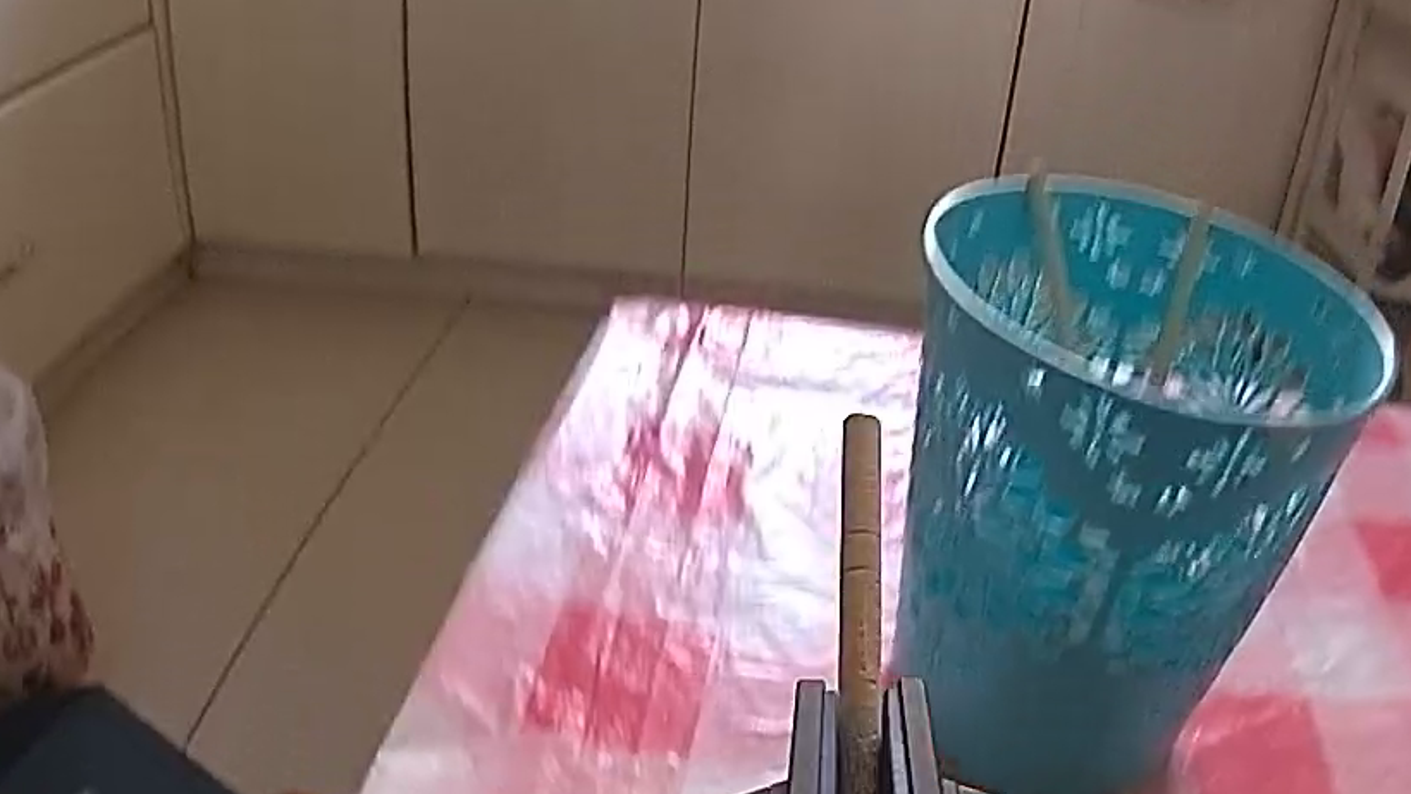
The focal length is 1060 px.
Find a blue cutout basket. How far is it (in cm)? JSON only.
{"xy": [1102, 526], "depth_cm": 24.4}
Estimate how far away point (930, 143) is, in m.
1.236
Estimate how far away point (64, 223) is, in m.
1.024
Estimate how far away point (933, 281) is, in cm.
25.9
